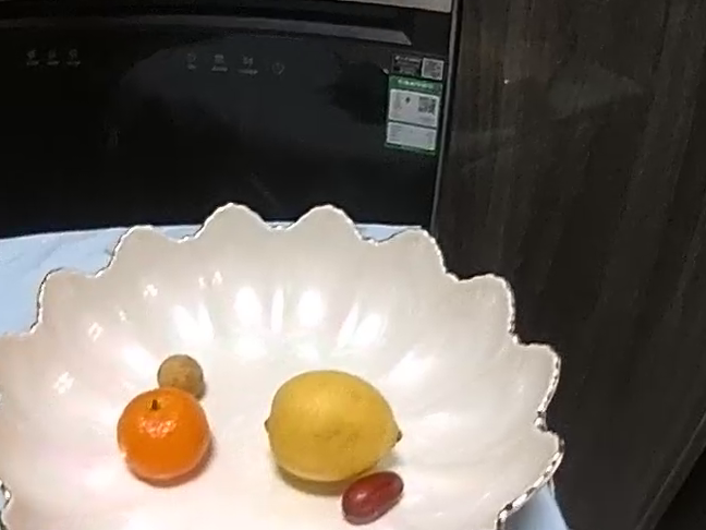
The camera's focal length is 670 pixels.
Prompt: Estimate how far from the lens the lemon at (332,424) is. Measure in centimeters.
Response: 30.2 centimeters

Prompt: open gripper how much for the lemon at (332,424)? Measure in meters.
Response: 0.058 meters

